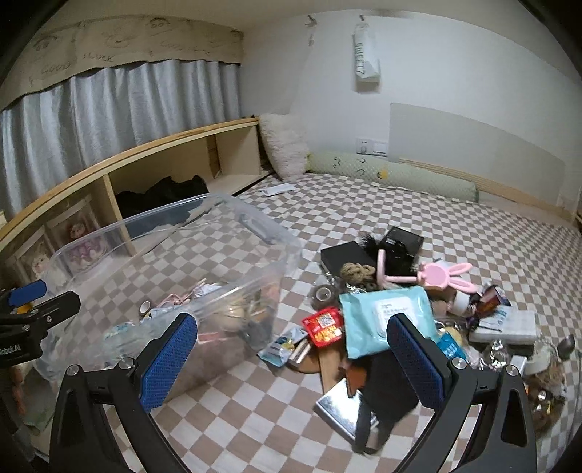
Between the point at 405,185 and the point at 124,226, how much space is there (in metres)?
1.05

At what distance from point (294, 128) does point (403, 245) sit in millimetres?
802

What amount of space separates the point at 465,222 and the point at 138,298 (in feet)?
3.51

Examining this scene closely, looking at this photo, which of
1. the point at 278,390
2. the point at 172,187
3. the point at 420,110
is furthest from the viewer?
the point at 420,110

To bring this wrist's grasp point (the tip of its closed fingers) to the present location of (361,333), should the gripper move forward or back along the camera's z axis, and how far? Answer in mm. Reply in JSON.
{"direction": "forward", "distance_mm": 171}

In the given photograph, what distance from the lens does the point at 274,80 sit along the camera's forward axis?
1006 millimetres

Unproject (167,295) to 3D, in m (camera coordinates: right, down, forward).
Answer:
(-0.282, 0.103, 0.443)

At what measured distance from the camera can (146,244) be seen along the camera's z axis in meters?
0.37

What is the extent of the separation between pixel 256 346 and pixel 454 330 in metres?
0.35

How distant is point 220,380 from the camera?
0.30 metres

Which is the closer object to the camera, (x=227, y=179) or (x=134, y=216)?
(x=134, y=216)

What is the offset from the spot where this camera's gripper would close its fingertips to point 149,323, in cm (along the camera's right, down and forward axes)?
(-13.1, 3.0, 3.7)

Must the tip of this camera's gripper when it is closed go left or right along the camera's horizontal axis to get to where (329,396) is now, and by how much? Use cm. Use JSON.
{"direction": "right", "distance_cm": 5.0}

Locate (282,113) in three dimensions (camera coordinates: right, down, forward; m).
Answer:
(-0.062, -0.784, 1.114)

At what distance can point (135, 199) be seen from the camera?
1.859 feet

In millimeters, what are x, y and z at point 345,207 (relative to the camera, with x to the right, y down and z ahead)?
(190, -153, 788)

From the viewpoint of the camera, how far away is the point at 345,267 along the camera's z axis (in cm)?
40.6

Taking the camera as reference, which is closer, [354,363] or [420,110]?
[354,363]

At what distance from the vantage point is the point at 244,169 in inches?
40.53

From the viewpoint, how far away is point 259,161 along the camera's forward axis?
38.95 inches

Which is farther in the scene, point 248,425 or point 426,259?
point 426,259

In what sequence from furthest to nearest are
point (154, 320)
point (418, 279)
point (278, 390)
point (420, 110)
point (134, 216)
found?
point (420, 110)
point (418, 279)
point (134, 216)
point (278, 390)
point (154, 320)

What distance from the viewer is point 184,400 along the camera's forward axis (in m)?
0.26

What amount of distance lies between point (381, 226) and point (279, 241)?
48.2 cm

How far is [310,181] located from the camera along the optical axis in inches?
39.08

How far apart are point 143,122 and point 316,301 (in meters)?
0.95

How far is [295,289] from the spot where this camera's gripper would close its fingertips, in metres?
0.36
